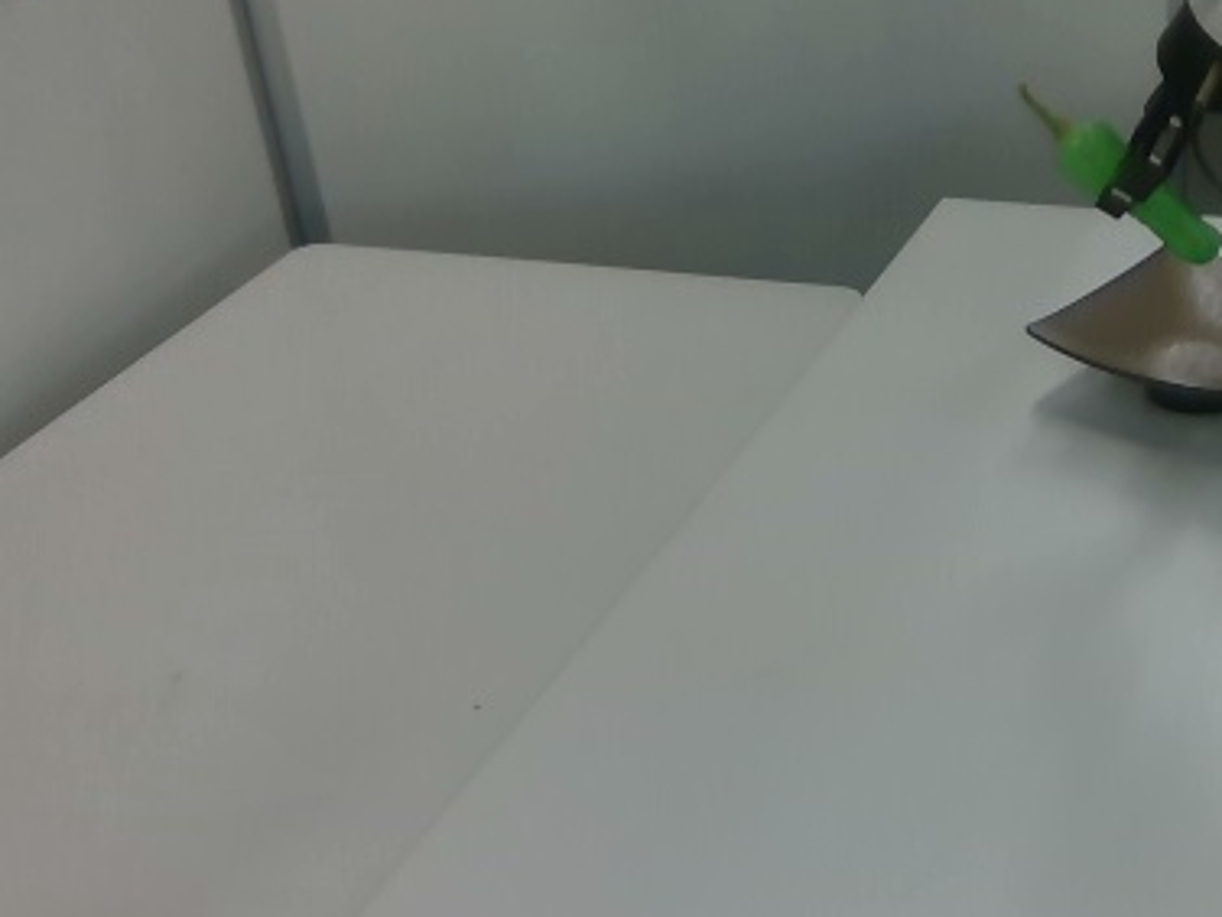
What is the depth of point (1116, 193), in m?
1.429
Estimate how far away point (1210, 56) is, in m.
1.304
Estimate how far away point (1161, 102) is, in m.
1.367
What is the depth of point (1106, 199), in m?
1.437
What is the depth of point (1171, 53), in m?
1.326
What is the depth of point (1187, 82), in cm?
132.6
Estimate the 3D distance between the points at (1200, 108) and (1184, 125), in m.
0.017
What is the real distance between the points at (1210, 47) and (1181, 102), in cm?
4.7
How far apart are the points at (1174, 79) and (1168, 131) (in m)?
0.035
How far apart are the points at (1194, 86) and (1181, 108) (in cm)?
2.1
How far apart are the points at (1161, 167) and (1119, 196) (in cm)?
8.1
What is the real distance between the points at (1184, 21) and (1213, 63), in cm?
3.4
